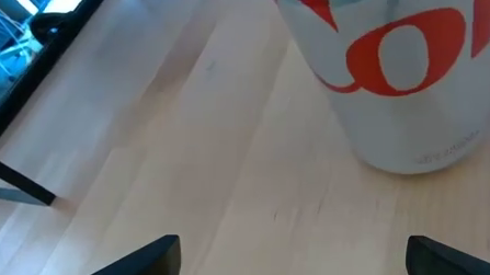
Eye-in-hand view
Before approaching the white can at pixel 402,45, how far must I move horizontally and vertically to be lined up?
1 inch to the right, 2 inches up
